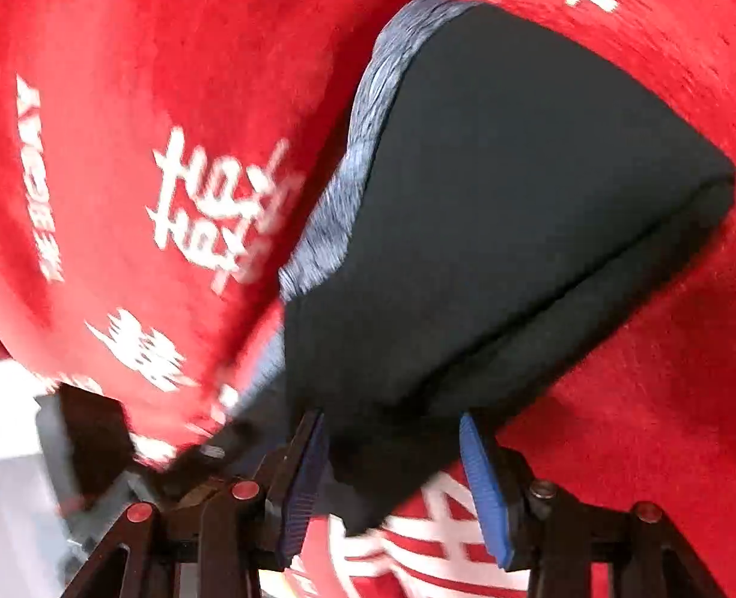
- range delta the surface at (170, 248) minus the surface at (596, 447) (cm): 22.5
- deeper of the surface at (569, 577) and the surface at (311, 144): surface at (311, 144)
- the surface at (140, 327) distance from lens (cm): 45.3
- the surface at (333, 130) distance from lens (cm): 26.3
- the surface at (351, 580) observed depth (cm): 29.7
- point-to-point distance the surface at (140, 327)–the surface at (596, 447) (cm): 53.1
